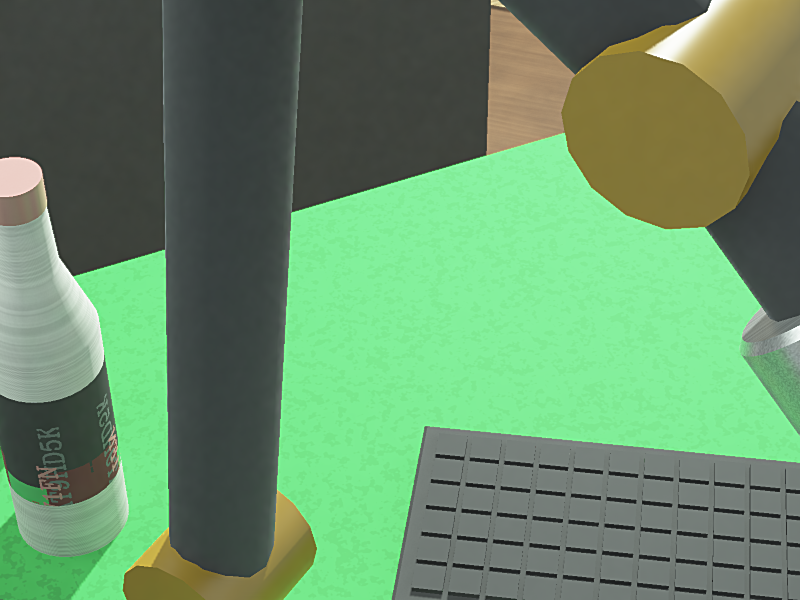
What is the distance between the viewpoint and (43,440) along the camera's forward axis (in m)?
0.899

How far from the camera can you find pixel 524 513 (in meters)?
0.956

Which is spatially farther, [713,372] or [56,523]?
[713,372]

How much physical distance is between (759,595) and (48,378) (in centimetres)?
37.2

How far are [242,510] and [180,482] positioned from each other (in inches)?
1.11

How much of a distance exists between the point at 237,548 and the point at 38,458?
0.192 metres

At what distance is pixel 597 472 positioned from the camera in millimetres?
980

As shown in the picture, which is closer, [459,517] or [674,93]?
[674,93]

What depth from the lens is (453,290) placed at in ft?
3.667

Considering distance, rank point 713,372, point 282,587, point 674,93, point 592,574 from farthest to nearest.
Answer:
point 713,372
point 592,574
point 282,587
point 674,93

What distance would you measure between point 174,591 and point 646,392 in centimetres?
37.6

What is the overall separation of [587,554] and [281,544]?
0.210m

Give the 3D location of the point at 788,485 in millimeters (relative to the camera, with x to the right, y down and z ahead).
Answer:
(209, 100, 969)

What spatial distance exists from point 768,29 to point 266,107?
0.169 metres

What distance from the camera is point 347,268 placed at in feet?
3.722

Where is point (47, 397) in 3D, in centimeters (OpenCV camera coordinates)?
(-17.2, 4.8, 88.1)

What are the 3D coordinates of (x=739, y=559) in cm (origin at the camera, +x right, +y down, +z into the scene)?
(17.5, 13.4, 93.1)

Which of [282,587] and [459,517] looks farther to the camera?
[459,517]

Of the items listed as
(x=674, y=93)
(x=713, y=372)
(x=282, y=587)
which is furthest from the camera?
(x=713, y=372)

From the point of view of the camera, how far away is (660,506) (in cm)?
95.9

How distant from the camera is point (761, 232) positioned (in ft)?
1.719

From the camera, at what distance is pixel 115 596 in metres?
0.938

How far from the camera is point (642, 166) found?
525mm
